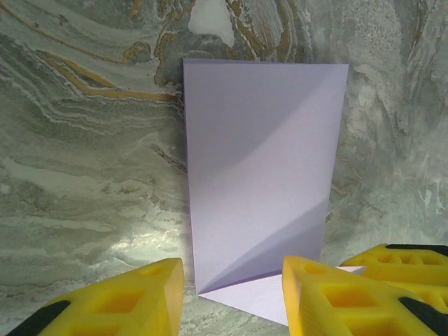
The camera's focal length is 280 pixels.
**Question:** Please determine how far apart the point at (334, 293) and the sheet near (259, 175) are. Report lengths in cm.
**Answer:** 7.2 cm

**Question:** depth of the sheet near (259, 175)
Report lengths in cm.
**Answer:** 13.6 cm

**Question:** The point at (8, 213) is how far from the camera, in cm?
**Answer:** 7.9 cm

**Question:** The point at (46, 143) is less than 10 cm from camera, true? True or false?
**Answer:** true

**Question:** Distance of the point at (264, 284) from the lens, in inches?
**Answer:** 6.2 in

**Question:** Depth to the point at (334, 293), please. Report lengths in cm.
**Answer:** 7.1 cm

